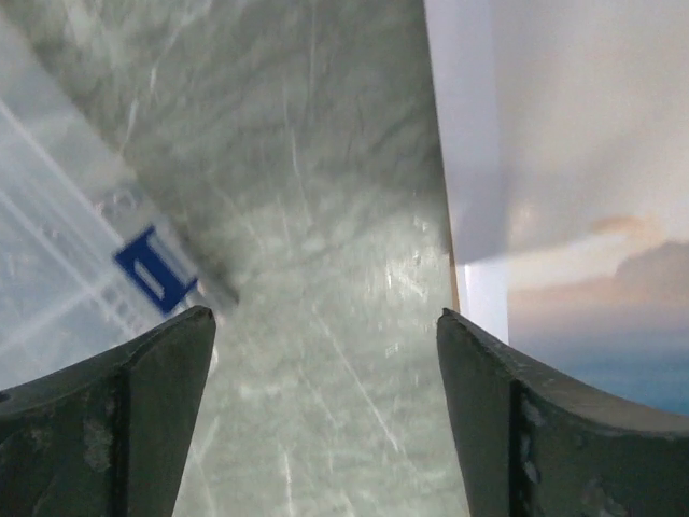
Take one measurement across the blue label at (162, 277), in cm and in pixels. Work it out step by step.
True size ≈ 2.5 cm
Edges: (132, 241), (181, 300)
Size in the image = √((181 − 132)² + (300 − 241)²) = 77 px
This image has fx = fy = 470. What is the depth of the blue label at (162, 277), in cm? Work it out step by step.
Distance = focal length × true size / size in the image = 470 × 2.5 / 77 = 15.3 cm
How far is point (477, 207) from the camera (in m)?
0.159
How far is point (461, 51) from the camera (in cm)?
13.7
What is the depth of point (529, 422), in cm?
7.7
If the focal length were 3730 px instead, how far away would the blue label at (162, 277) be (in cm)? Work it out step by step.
Distance = focal length × true size / size in the image = 3730 × 2.5 / 77 = 121.1 cm
